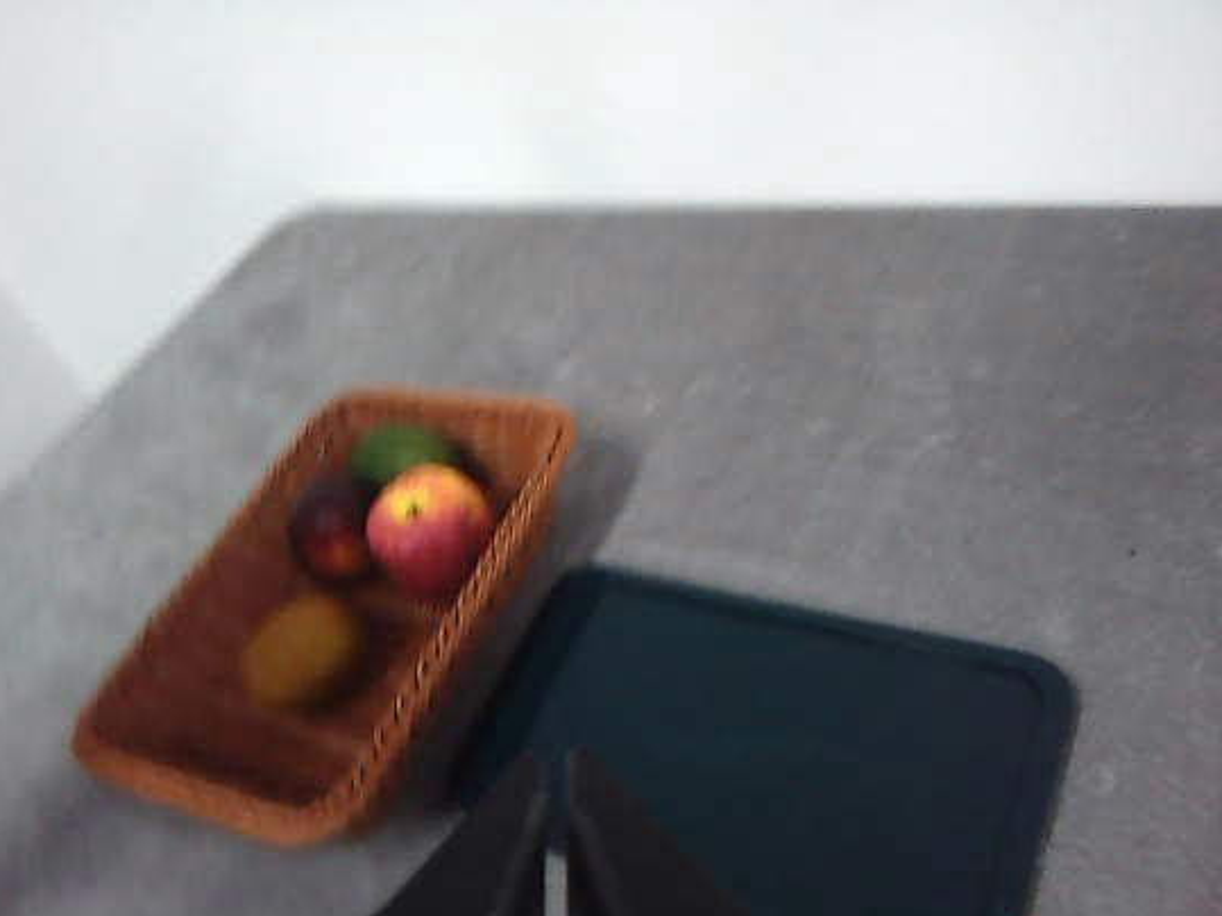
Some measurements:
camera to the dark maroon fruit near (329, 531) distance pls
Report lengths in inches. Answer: 23.2
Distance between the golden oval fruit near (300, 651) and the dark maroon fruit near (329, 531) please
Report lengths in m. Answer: 0.074
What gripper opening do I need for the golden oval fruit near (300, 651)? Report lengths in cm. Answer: 7.2
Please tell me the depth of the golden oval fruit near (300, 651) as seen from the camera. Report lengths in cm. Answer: 55.8
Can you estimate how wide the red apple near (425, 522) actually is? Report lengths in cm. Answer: 6.6
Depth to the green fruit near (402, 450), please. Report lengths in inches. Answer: 24.0
